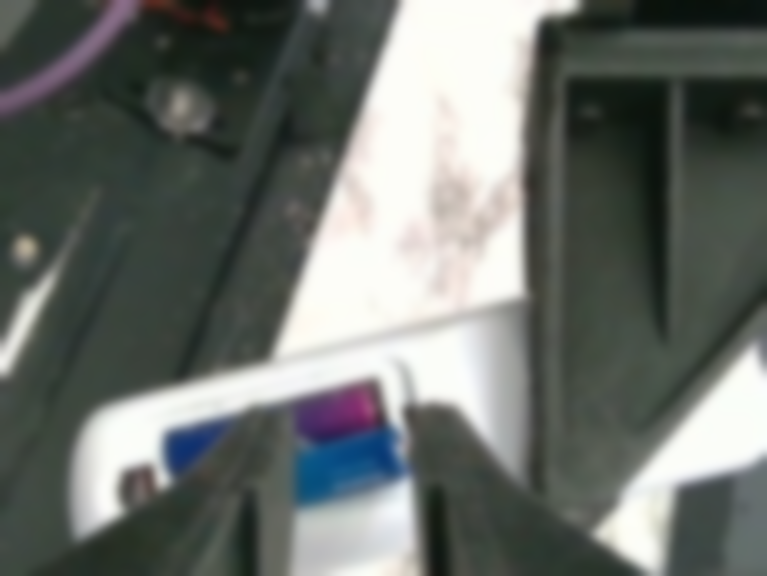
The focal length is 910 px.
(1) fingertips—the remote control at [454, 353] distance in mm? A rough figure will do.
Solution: 38 millimetres.
